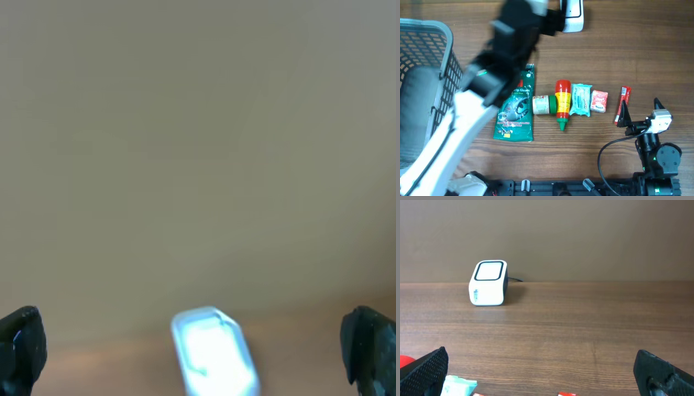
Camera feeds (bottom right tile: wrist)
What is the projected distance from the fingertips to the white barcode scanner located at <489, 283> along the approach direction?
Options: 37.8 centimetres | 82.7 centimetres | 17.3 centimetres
37.8 centimetres
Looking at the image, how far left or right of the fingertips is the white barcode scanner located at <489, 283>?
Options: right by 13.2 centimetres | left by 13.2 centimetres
left by 13.2 centimetres
